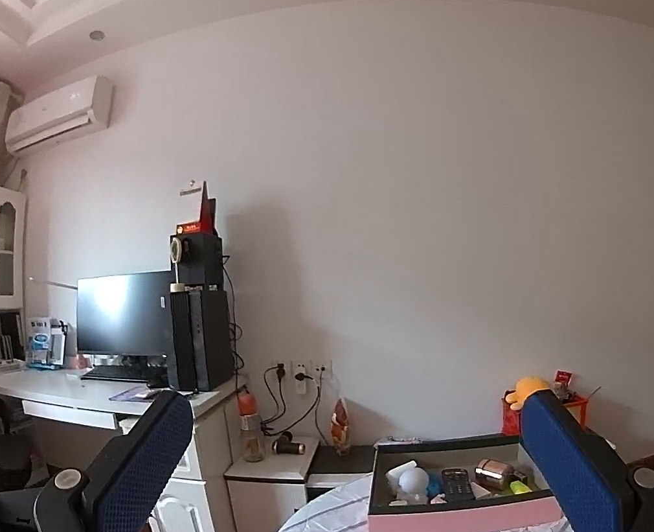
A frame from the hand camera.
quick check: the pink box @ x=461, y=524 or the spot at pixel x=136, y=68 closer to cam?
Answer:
It's the pink box @ x=461, y=524.
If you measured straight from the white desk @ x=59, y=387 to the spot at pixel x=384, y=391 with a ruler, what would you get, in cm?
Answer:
Roughly 140 cm in a straight line.
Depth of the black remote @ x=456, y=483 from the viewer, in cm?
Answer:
The camera is 53 cm from the black remote @ x=456, y=483.
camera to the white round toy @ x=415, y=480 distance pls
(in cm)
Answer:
Close to 53 cm.
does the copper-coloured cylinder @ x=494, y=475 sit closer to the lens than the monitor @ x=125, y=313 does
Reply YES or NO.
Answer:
YES
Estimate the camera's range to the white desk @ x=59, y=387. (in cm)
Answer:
137 cm.
